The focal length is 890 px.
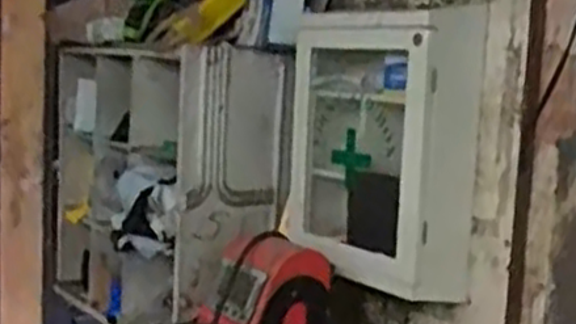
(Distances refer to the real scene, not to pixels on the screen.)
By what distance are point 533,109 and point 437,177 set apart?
0.16 m

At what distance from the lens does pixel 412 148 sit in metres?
1.22

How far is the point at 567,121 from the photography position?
3.737 ft

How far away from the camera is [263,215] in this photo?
1.56 m

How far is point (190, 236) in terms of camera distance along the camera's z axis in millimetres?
1485

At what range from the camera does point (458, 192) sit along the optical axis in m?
1.27

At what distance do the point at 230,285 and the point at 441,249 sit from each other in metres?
0.30

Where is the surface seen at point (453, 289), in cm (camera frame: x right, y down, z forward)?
(23.8, 18.3, 127.4)

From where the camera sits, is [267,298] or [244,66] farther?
[244,66]

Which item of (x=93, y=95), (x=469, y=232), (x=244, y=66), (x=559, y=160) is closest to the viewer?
(x=559, y=160)

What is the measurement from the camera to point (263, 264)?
49.40 inches

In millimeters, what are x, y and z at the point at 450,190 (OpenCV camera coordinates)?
(231, 41, 1258)

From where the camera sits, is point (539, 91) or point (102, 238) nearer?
point (539, 91)

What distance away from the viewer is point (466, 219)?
128.2cm

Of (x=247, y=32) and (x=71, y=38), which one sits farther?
(x=71, y=38)

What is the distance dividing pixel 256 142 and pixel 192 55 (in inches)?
7.40

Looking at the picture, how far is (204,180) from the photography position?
146.4 centimetres

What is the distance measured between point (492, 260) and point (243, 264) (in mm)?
353

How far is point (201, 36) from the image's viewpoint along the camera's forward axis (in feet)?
4.94

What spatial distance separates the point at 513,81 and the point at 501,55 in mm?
43

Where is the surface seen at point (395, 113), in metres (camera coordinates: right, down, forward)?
(0.149, -0.067, 1.234)

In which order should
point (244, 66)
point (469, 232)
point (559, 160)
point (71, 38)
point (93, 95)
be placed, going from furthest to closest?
point (71, 38) → point (93, 95) → point (244, 66) → point (469, 232) → point (559, 160)

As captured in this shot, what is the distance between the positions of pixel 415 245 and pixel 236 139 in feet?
1.28
